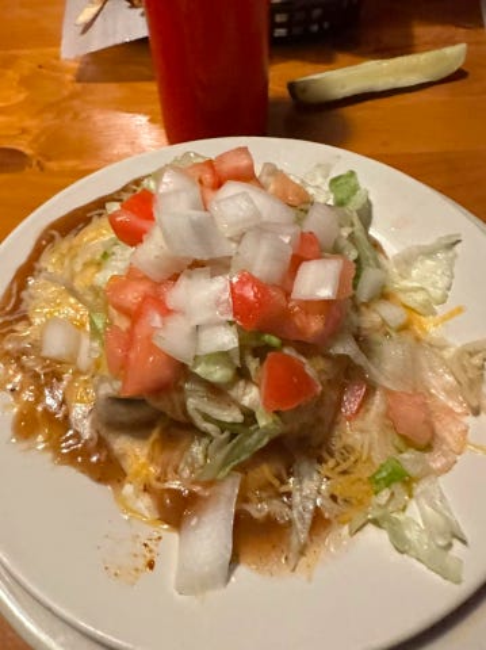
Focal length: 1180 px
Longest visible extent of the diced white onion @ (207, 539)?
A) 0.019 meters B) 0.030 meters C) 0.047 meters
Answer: C) 0.047 meters
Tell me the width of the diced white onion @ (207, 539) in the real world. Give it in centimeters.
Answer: 2.0 centimeters
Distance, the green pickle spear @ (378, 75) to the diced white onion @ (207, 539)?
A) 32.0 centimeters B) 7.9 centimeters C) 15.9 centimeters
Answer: A) 32.0 centimeters
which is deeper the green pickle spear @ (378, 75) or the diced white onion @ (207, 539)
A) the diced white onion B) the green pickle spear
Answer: B) the green pickle spear
